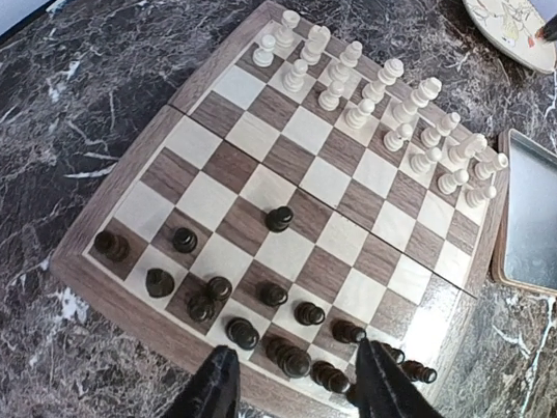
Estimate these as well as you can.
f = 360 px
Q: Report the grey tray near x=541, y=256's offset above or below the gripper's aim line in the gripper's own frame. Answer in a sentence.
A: The up/down move of the end effector in its own frame that lines it up with the grey tray near x=541, y=256 is 12.6cm down.
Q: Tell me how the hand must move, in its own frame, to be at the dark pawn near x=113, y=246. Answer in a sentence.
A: The fingertips will meet the dark pawn near x=113, y=246 after a gripper-frame move of 10.2cm to the left, 2.6cm down and 8.5cm forward.
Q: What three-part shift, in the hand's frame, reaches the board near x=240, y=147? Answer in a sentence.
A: I can touch the board with my fingertips by moving 3.9cm to the left, 0.1cm up and 17.0cm forward.
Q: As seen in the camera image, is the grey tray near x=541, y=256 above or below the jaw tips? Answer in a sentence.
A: The grey tray near x=541, y=256 appears above the jaw tips in the camera image.
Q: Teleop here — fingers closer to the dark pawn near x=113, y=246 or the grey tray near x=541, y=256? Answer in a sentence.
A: Out of the dark pawn near x=113, y=246 and the grey tray, the TCP is closer to the dark pawn.
